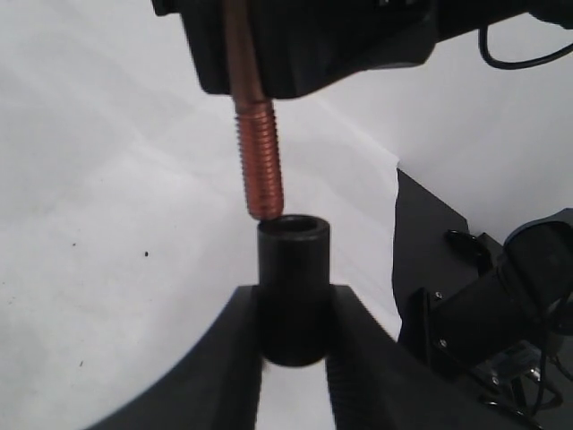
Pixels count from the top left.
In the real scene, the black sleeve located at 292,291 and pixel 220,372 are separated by 3.2 cm, point to point.
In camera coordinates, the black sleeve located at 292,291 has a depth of 10.4 cm.
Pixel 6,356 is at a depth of 23.1 cm.
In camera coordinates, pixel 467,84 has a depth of 64.3 cm.
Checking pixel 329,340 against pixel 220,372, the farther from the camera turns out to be pixel 329,340.
